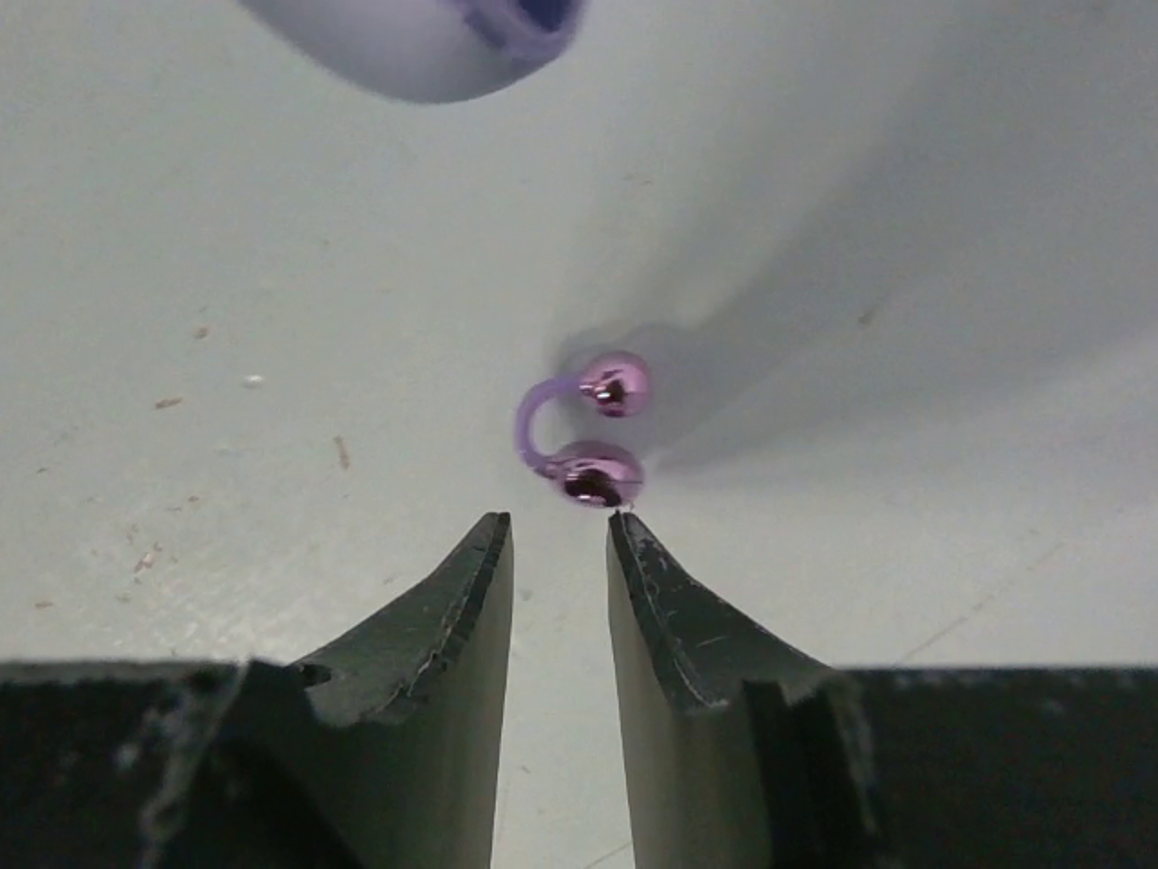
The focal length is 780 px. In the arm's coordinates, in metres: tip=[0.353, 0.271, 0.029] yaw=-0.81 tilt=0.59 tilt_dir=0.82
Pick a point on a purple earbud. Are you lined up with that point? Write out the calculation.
Purple earbud: pixel (596, 475)
Where the gripper would land: (562, 503)
Offset right in the image ≈ 0.007 m
Offset up in the image ≈ 0.007 m
Image right, in the arm's axes = (cos(yaw), sin(yaw)) = (cos(-0.81), sin(-0.81)) = (0.689, -0.724)
Image up, in the arm's axes = (-sin(yaw), cos(yaw)) = (0.724, 0.689)
Move = offset right × image right + offset up × image up = 0.007 × (0.689, -0.724) + 0.007 × (0.724, 0.689) = (0.010, 0.000) m
Target = tip + move = (0.353, 0.271) + (0.010, 0.000) = (0.363, 0.271) m
Distance to move = √(0.010² + 0.000²) = 0.010 m
Lined up (within 0.02 m)? 0.010 < 0.02, so yes
